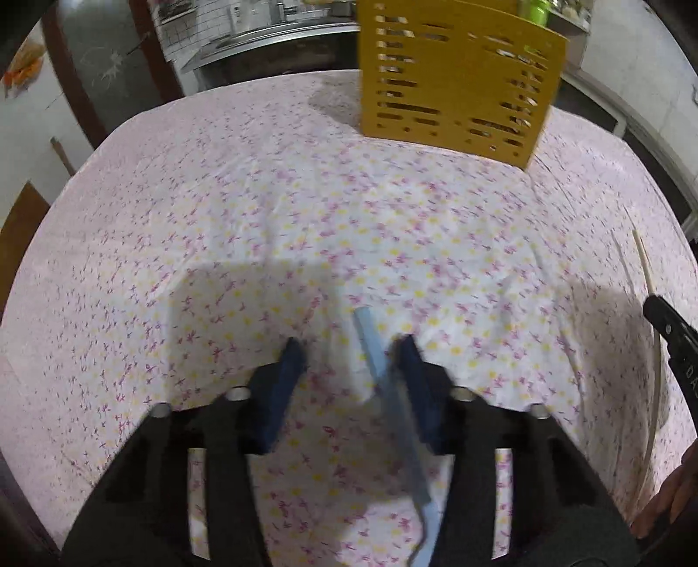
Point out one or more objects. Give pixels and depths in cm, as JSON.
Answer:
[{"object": "counter", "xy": [218, 218], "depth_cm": 16.8}, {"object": "blue utensil", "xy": [384, 380], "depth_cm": 11.3}]

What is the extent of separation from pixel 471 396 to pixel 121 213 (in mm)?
300

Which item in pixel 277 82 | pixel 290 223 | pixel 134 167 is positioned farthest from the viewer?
pixel 277 82

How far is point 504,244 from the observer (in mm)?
147

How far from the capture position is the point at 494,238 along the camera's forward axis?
0.489 feet

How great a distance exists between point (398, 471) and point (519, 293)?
0.11 metres

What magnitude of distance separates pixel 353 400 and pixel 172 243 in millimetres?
159

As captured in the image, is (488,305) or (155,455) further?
(488,305)

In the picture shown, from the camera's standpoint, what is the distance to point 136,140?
0.27m

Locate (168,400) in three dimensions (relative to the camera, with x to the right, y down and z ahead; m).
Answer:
(-0.097, 0.066, 0.111)

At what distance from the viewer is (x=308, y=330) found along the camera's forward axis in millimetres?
128

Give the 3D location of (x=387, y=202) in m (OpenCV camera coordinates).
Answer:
(0.025, -0.048, 0.166)

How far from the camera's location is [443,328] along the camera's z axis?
12.5 cm

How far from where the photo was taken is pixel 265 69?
26.75 inches

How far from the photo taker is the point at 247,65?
0.64 metres

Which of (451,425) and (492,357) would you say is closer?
(451,425)

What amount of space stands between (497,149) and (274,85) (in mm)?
291

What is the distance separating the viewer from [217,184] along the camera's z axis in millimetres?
186
